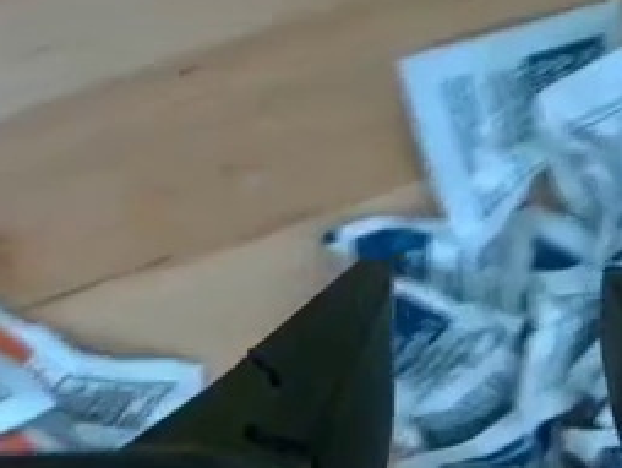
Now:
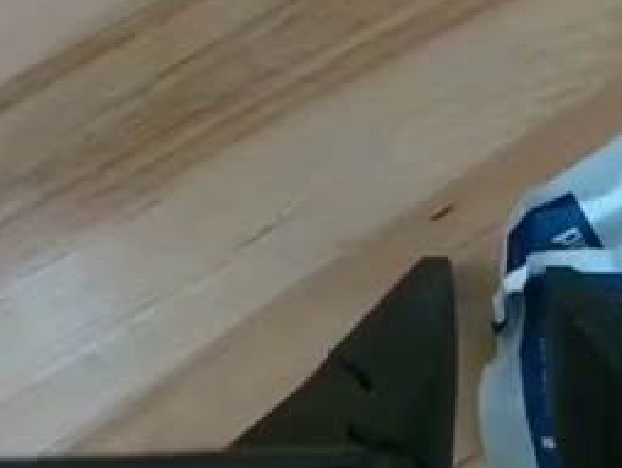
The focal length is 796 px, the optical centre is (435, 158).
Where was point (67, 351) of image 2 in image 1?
out of view
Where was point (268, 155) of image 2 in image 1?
out of view
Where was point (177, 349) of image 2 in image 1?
out of view
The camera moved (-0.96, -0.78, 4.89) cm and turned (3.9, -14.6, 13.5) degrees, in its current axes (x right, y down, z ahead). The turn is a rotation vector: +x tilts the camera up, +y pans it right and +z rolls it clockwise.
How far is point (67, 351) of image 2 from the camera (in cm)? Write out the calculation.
In image 1: out of view, so can't triangulate
Depth ≈ 11.4 cm
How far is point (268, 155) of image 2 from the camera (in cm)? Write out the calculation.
In image 1: out of view, so can't triangulate
Depth ≈ 10.7 cm
